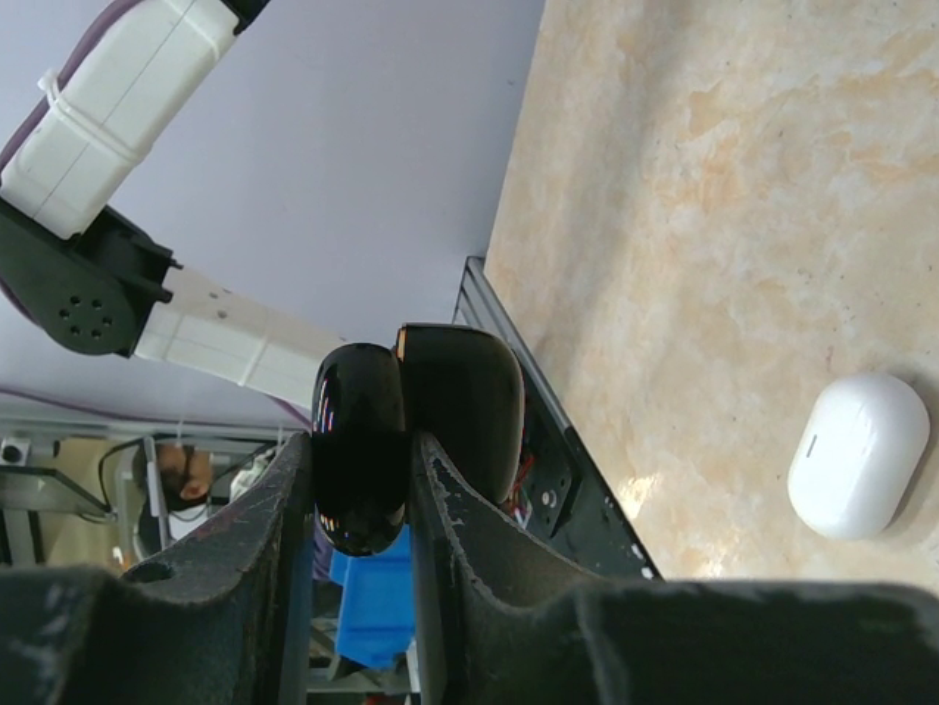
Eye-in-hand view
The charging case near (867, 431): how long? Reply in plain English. close to 6.5 cm
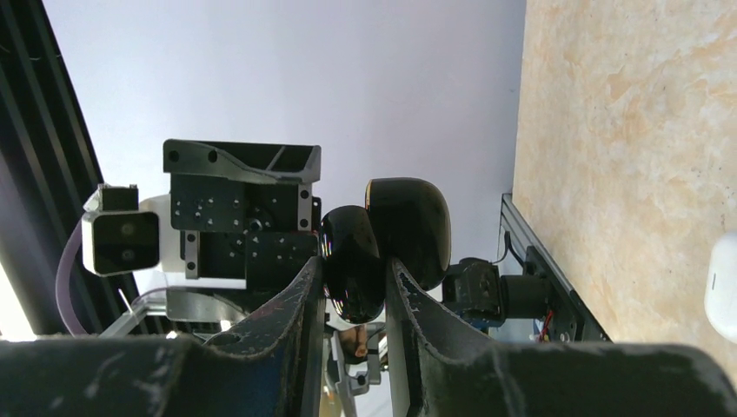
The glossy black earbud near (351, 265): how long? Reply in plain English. close to 4.2 cm
